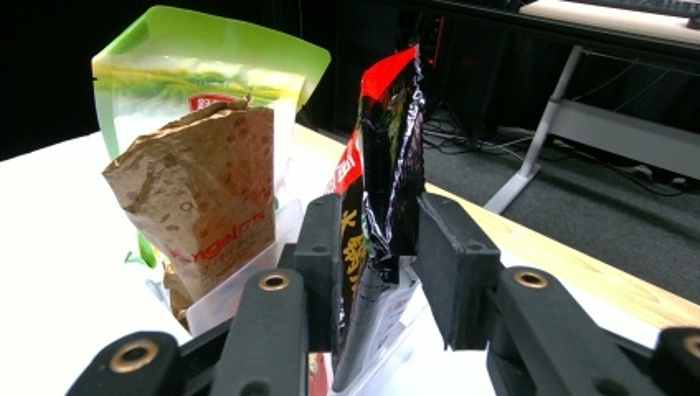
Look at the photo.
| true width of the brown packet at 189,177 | 80 mm |
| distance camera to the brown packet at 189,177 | 176 mm |
